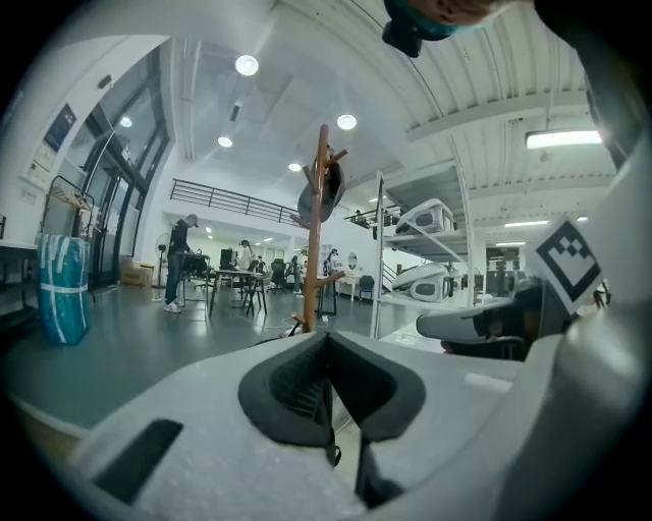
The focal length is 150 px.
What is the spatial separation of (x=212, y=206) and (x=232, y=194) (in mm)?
846

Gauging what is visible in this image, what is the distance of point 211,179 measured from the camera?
170.54 inches

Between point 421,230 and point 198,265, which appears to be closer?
point 421,230

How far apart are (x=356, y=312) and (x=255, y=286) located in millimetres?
2136

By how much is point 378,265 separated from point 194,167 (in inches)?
257.08

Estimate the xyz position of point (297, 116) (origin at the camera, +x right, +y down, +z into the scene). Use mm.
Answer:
(-815, -4141, 3528)

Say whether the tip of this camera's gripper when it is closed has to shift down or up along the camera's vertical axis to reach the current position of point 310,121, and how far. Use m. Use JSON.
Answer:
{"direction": "up", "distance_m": 4.169}

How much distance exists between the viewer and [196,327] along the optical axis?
1.575 m

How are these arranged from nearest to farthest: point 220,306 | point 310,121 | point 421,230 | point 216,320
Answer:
point 421,230 < point 216,320 < point 220,306 < point 310,121

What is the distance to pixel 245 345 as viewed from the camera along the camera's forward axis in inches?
56.74

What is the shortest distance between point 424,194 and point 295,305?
10.291 feet

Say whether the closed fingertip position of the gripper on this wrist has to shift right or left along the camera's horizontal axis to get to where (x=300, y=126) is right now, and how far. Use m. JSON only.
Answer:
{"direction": "left", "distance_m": 0.815}

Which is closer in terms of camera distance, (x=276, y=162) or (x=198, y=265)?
(x=198, y=265)

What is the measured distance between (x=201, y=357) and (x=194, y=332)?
61.2cm

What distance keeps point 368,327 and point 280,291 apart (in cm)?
334.7

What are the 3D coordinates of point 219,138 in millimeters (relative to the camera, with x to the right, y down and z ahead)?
(-3395, -3793, 3582)

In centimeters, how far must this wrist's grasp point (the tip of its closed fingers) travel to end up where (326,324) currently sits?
250.0

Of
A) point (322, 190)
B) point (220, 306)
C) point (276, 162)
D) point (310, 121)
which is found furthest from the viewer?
point (276, 162)

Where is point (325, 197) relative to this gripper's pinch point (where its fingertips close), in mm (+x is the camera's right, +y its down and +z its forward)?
(-9, -240, 353)

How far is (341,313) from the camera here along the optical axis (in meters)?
3.046

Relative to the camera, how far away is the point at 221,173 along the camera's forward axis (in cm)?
453.5

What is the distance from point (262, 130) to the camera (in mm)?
3820

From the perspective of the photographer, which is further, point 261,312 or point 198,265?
point 261,312

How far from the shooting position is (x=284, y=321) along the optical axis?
2341 mm

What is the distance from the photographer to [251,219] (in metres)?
5.380

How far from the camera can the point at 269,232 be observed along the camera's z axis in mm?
5842

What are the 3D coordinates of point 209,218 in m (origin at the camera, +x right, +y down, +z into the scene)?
(-3.976, -1.332, 4.430)
